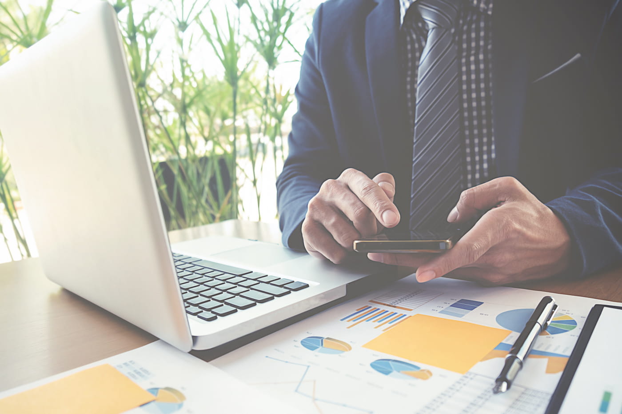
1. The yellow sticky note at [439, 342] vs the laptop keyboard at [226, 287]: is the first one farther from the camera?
No
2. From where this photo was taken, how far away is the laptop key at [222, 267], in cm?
About 52.7 centimetres from the camera.
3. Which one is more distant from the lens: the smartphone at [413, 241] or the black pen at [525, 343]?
It's the smartphone.
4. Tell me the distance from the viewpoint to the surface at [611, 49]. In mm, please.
Approximately 662 millimetres.
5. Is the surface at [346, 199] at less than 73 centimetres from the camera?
Yes
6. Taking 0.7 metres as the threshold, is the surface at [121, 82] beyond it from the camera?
No
